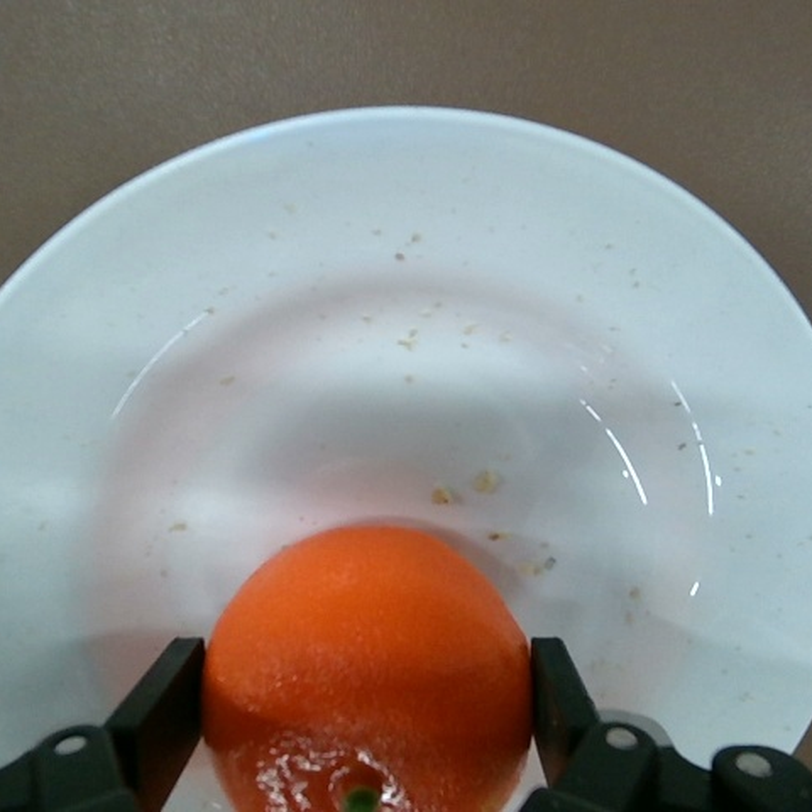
1. Which way should you move, and how far in each direction, so you point directly at the white plate @ column 373, row 290?
A. 0 cm right, 9 cm down
B. 0 cm right, 9 cm up
B.
2. Tell me whether the hand should shift up or down, as the wrist camera sees it, to point at the orange @ column 362, row 652.
A. down
B. up
B.
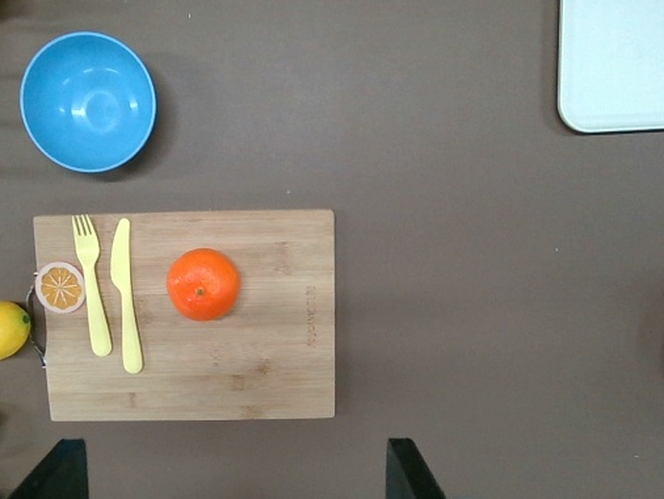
3. Which way should you move, and how far in each direction, so you point directly at the orange @ column 205, row 284?
A. 6 cm left, 1 cm up
B. 6 cm right, 1 cm up
A.
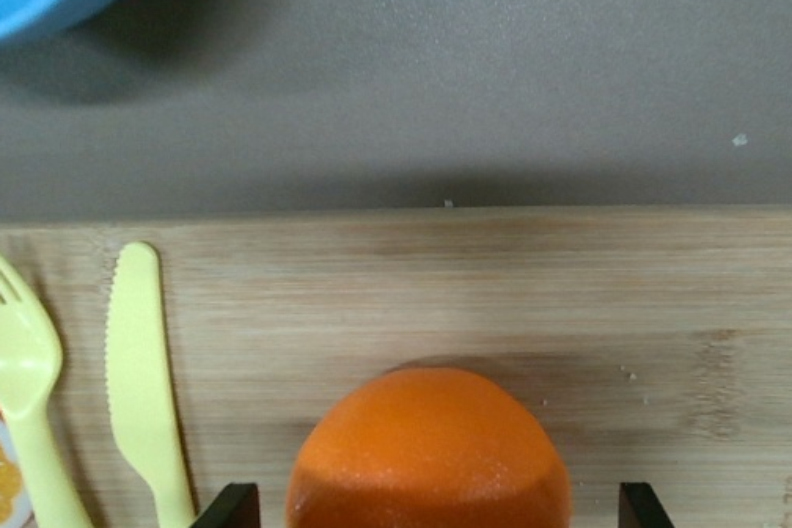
4. Which way should you move, and how far in each direction, so you point directly at the small round bright orange fruit @ column 426, row 494? Round it.
0 cm left, 1 cm up
